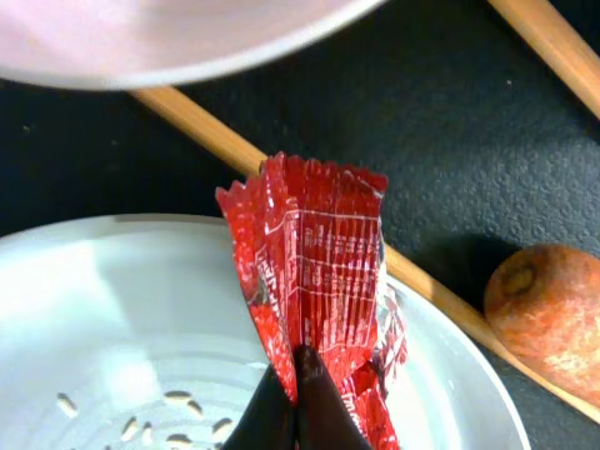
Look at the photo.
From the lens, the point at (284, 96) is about 9.8 centimetres away.
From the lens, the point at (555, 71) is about 10.1 centimetres away.
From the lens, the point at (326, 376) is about 7.7 centimetres away.
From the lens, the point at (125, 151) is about 9.8 centimetres away.
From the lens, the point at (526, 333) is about 8.9 centimetres away.
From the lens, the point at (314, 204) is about 8.5 centimetres away.
